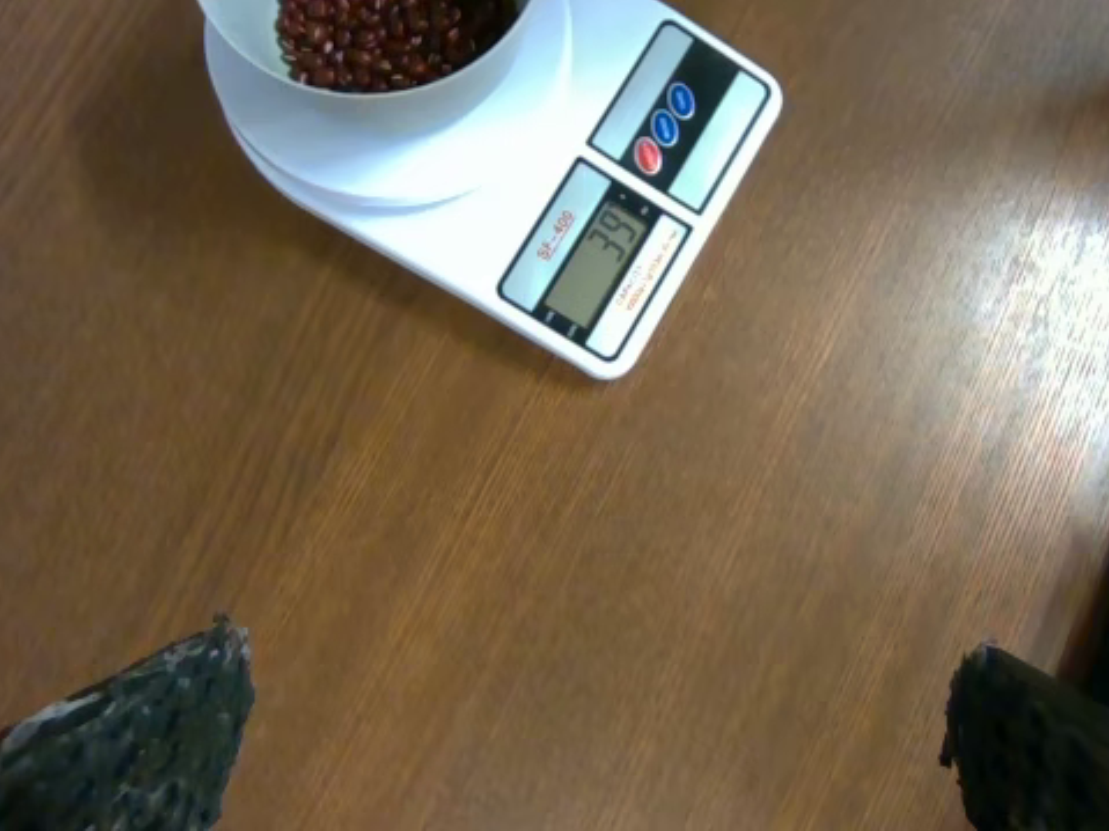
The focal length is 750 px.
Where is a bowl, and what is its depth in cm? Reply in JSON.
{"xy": [417, 109], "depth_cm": 25.8}
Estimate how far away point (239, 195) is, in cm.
32.1
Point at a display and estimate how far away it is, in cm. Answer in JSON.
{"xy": [598, 262], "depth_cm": 30.6}
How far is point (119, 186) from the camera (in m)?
0.319
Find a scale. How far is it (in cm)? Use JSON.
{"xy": [547, 204], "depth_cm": 30.4}
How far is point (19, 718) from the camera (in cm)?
28.7
